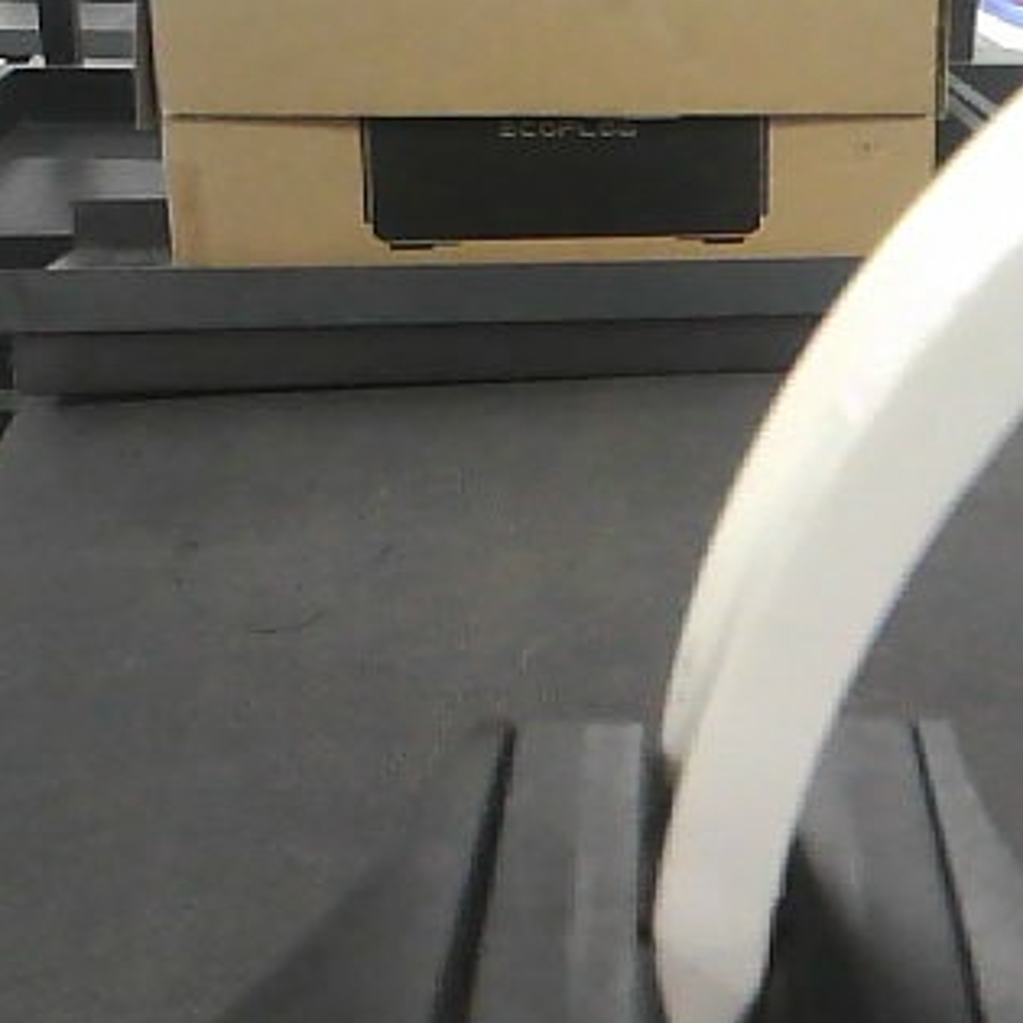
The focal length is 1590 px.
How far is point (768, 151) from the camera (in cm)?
94.7
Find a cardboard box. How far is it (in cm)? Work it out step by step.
Pixel: (410, 76)
Opposite edges: (154, 74), (937, 85)
Size in the image = sqrt((937 - 154)^2 + (85 - 74)^2) = 783 px
Real size: about 44.6 cm
Depth = focal length * real size / size in the image = 1590 * 44.6 / 783 = 90.6 cm
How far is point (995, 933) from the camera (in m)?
0.08
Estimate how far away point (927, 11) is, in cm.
93.6
